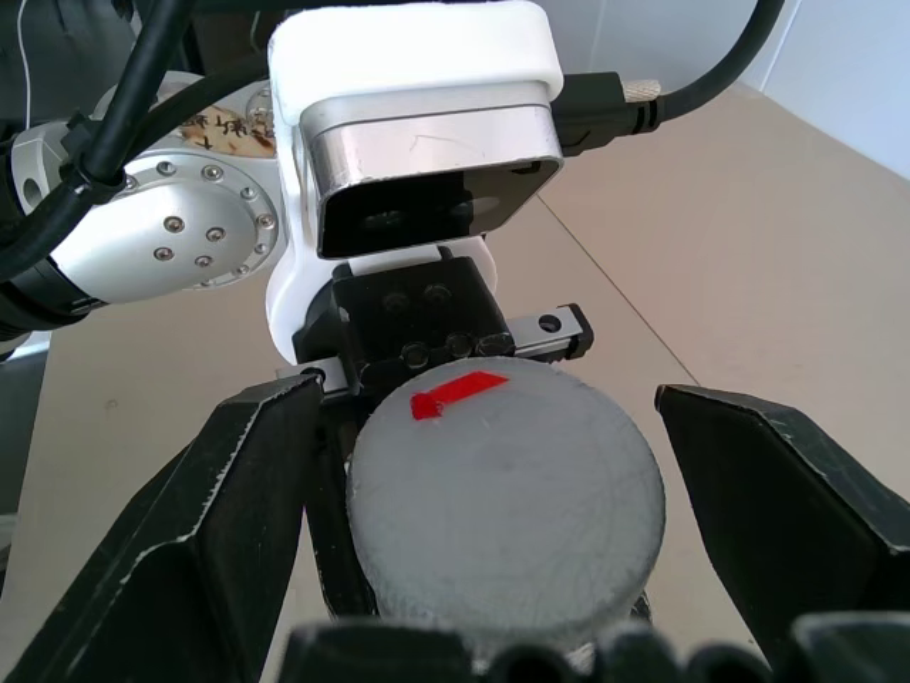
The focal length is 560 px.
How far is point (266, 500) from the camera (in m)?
0.072
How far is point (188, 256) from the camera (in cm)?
17.4
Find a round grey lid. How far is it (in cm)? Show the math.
Pixel: (506, 512)
Edges: (349, 505), (663, 505)
Size in pixels = 663 - 349 = 314 px
Physical size ≈ 4.8 cm
Depth = focal length * physical size / size in pixels = 560 * 4.8 / 314 = 8.6 cm
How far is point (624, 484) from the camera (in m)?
0.086
